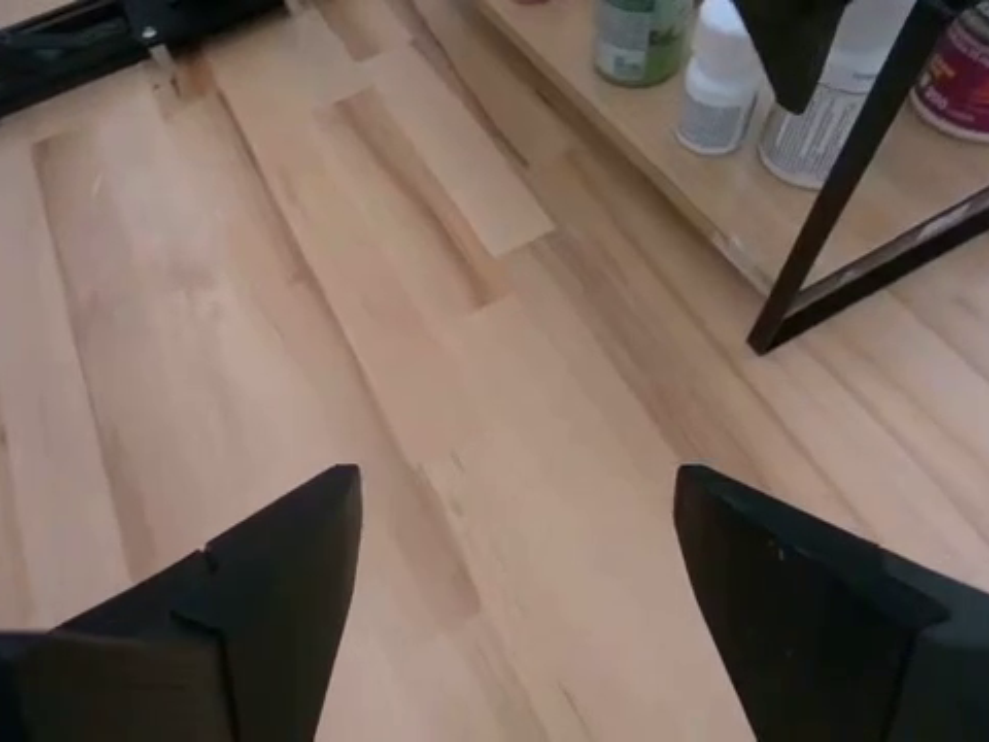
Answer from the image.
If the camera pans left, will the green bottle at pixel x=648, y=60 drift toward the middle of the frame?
no

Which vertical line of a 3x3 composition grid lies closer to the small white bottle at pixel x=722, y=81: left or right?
right

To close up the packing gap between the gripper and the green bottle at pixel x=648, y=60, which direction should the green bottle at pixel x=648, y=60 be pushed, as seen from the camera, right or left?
left

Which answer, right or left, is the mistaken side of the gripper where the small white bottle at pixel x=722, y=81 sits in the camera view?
left

